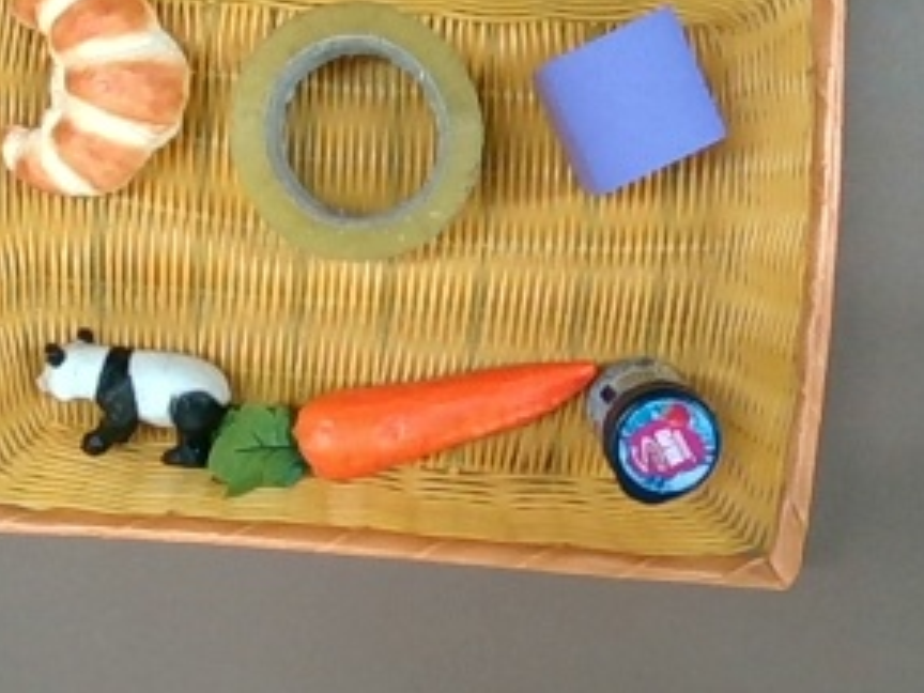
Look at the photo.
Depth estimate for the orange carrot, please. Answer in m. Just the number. 0.577
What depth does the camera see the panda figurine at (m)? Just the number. 0.576
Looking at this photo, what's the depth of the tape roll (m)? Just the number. 0.538
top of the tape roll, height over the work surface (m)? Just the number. 0.055
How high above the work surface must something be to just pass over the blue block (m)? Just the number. 0.069
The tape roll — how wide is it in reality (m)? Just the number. 0.111
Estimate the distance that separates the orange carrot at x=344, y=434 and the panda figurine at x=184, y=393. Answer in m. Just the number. 0.077
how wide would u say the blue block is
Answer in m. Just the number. 0.062
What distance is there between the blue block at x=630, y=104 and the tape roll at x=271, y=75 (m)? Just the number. 0.154
